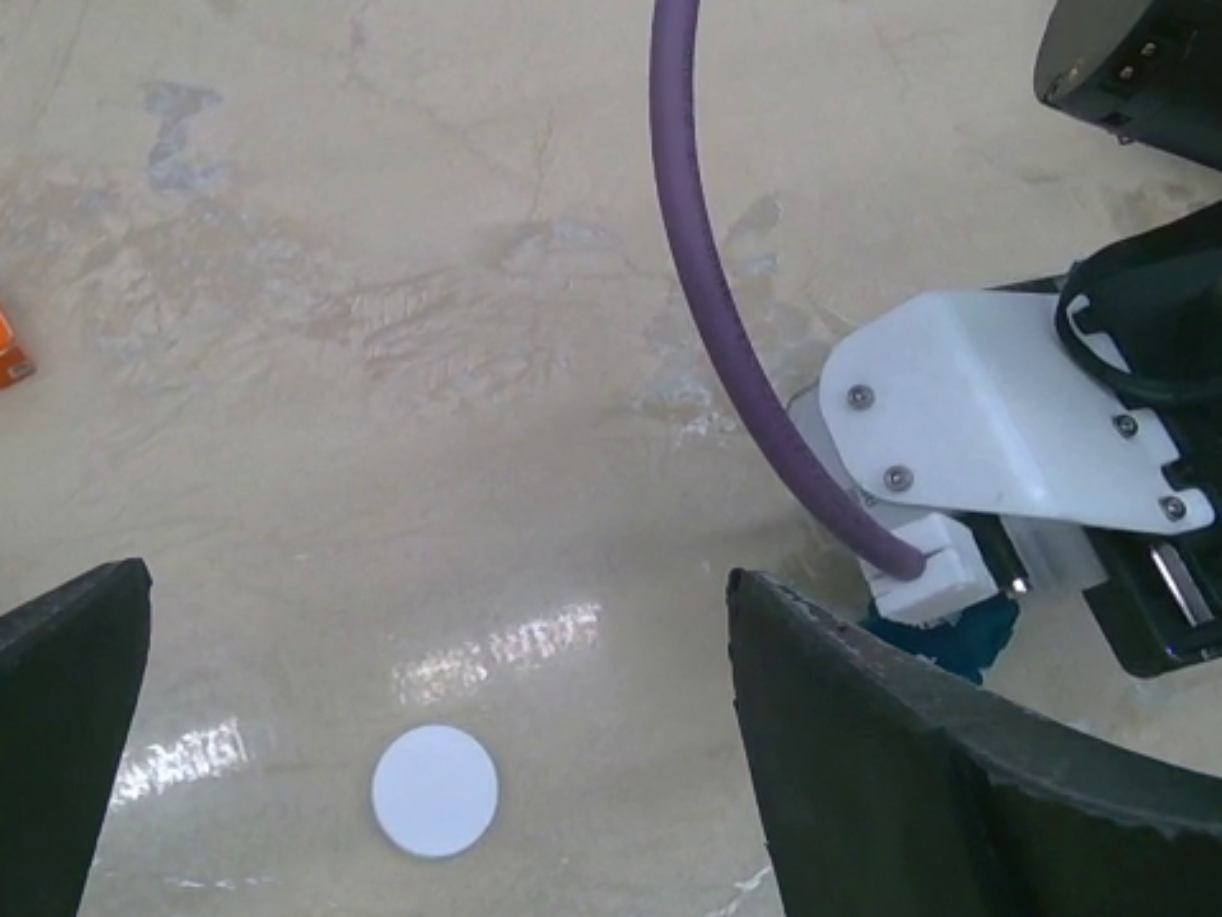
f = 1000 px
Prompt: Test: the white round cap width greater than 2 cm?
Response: yes

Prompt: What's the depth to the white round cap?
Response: about 30.3 cm

